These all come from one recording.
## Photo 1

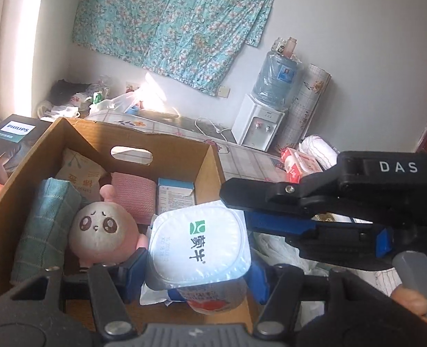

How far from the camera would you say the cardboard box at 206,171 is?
approximately 18.0in
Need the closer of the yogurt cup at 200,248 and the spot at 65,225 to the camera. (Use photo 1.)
the yogurt cup at 200,248
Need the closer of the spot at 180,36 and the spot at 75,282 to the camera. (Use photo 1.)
the spot at 75,282
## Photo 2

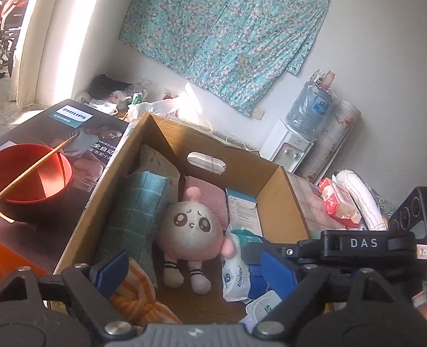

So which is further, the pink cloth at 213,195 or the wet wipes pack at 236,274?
the pink cloth
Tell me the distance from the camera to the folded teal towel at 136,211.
approximately 11.8in
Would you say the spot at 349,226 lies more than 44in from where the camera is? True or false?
false
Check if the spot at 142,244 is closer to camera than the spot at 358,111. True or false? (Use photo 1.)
true
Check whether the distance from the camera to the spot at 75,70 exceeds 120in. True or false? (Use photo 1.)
false
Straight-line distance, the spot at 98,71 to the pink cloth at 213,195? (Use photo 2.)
approximately 63.9in
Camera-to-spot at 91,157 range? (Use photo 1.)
approximately 17.6in
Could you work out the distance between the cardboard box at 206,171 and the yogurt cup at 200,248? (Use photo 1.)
approximately 12.9in
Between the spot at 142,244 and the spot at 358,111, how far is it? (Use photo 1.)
approximately 95.8in
